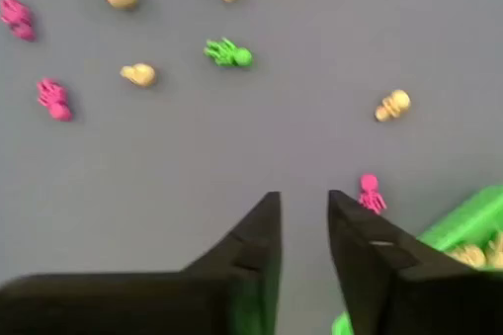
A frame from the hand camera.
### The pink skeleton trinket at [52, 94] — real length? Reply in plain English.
Roughly 3.7 cm at its longest.

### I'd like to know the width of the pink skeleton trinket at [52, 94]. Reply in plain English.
About 1.7 cm, judging by the image.

